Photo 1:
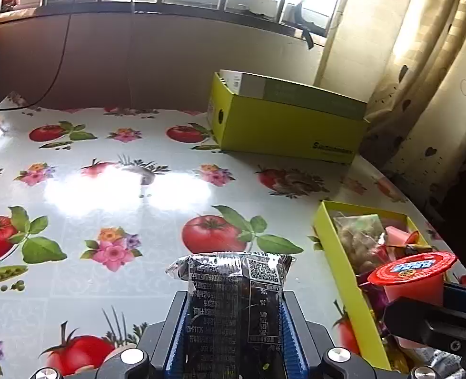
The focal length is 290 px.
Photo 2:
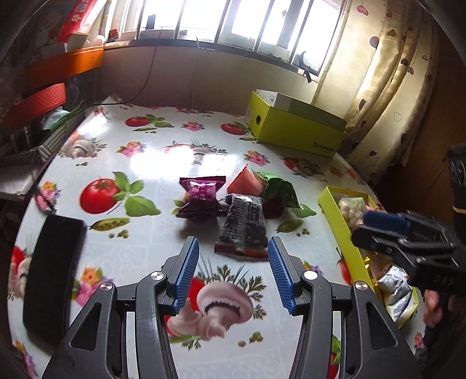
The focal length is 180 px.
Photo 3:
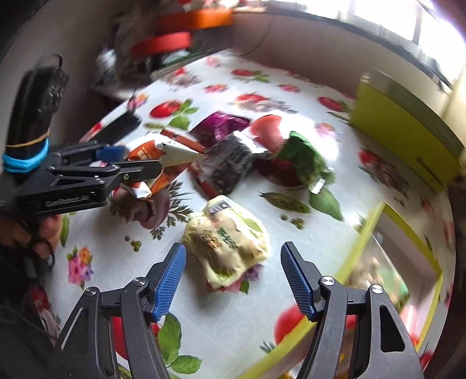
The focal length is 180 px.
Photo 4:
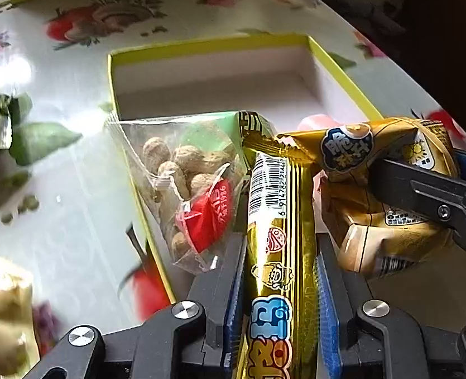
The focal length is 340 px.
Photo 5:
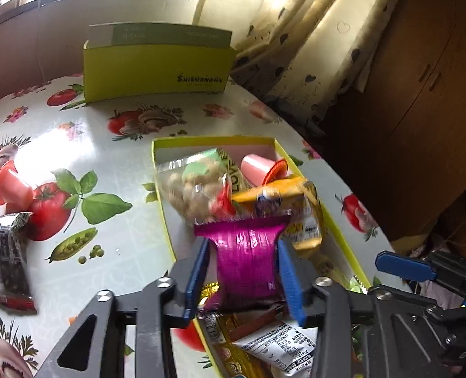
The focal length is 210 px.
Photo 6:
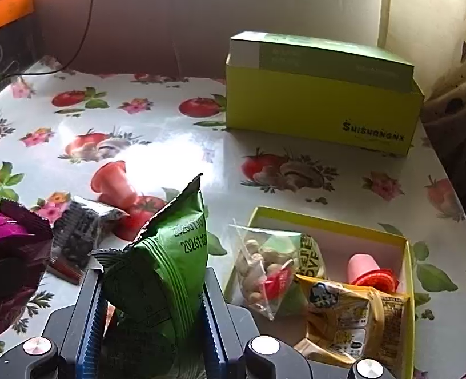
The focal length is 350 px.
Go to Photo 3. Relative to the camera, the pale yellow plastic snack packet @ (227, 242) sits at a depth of 14.1 centimeters.
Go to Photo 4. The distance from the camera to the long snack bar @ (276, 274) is 10.2 centimeters.
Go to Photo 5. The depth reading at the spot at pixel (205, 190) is 14.6 centimeters.
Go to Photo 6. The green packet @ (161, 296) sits 9.5 centimeters from the camera.
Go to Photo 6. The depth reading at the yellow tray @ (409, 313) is 24.7 centimeters.
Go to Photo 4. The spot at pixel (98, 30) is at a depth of 26.1 centimeters.
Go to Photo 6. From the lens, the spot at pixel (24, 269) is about 13.3 centimeters away.
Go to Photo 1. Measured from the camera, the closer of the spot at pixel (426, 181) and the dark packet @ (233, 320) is the dark packet @ (233, 320).
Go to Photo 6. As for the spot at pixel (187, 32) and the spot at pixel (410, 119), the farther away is the spot at pixel (187, 32).
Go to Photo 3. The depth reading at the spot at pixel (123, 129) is 25.6 centimeters.
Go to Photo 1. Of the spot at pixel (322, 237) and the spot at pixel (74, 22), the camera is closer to the spot at pixel (322, 237).
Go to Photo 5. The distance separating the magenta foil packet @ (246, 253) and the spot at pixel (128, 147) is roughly 19.4 centimeters.
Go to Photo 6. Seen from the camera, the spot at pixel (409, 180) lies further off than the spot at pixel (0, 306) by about 30.1 centimeters.
